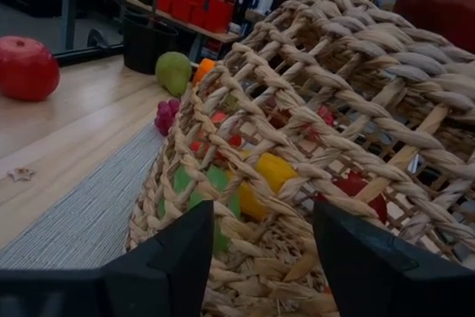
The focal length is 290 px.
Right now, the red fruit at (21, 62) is 16.4 inches from the gripper tips.
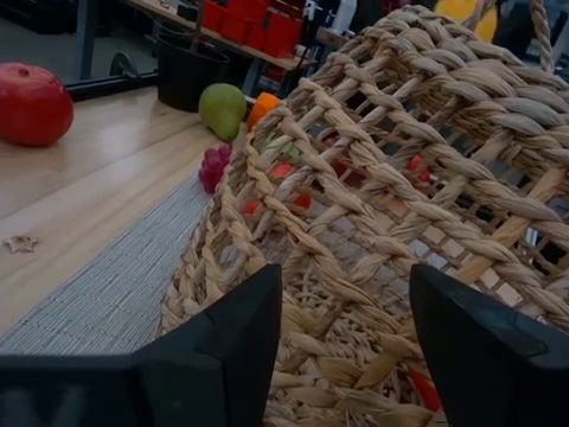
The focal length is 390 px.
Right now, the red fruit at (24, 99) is 16.4 inches from the gripper tips.
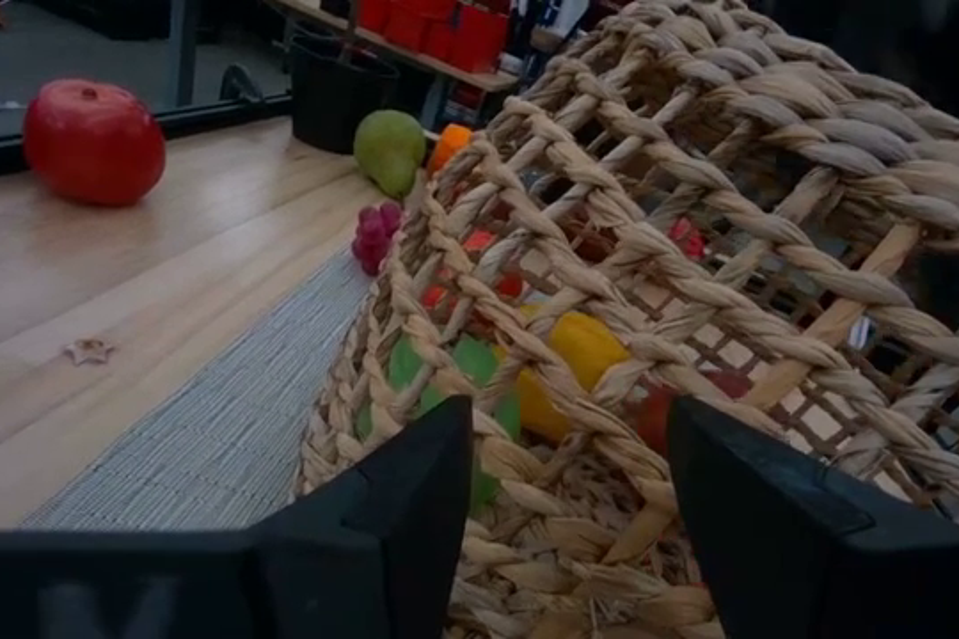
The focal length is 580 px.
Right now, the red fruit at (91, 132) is 16.4 inches from the gripper tips.
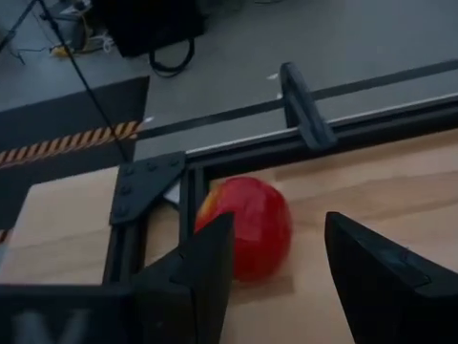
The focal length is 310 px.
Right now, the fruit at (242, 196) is 3.2 inches from the gripper tips.
